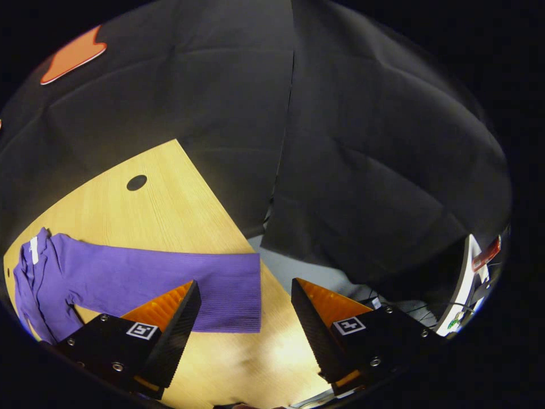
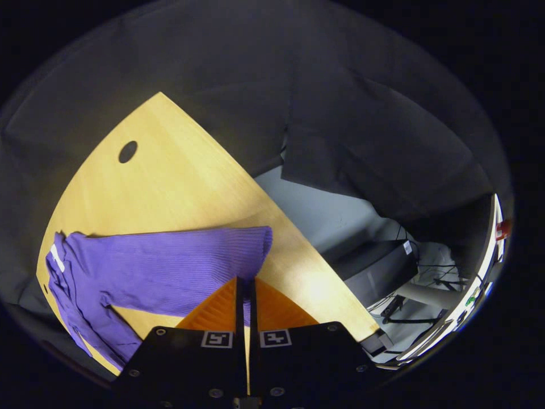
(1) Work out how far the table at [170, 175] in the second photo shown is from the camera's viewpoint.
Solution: roughly 9.7 inches
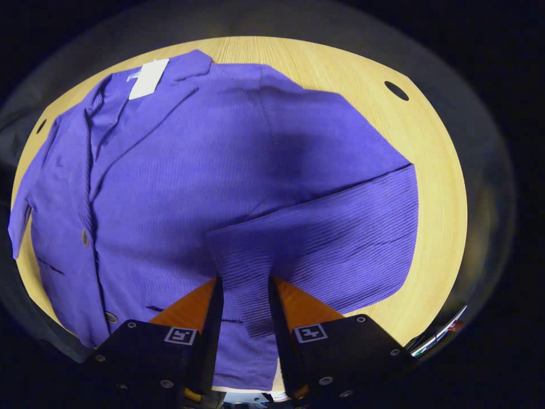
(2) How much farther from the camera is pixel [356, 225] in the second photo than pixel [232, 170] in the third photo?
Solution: 33.2 inches
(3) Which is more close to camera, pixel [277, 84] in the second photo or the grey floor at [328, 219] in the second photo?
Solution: pixel [277, 84] in the second photo
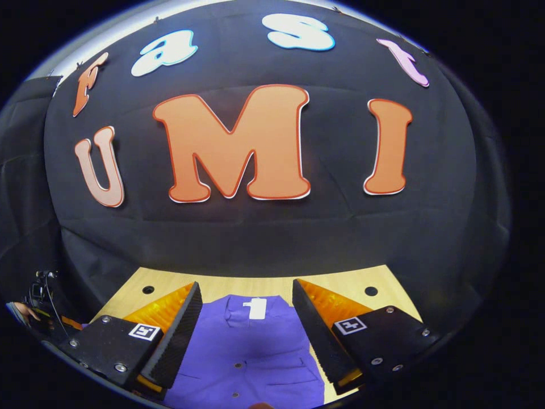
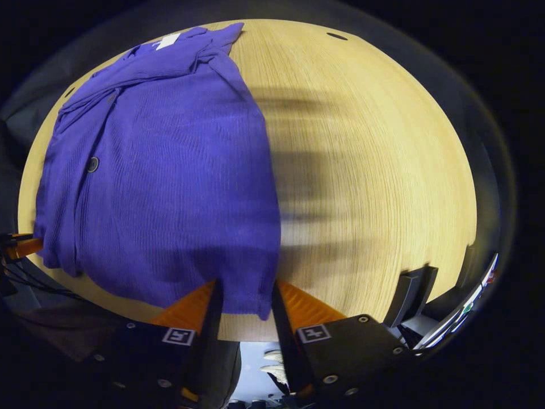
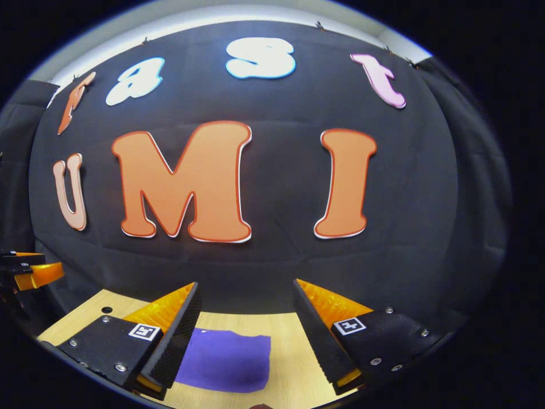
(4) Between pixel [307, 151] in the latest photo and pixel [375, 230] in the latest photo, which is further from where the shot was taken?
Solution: pixel [375, 230] in the latest photo
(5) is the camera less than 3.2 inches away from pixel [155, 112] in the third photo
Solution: no
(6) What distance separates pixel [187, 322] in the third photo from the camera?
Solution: roughly 2.8 inches
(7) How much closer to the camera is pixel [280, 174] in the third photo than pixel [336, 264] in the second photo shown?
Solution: 25.4 inches
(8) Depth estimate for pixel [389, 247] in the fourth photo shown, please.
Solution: roughly 22.9 inches
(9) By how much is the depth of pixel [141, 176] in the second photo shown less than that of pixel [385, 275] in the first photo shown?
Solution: 19.9 inches
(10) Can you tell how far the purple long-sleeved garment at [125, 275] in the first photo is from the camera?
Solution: roughly 7.6 inches
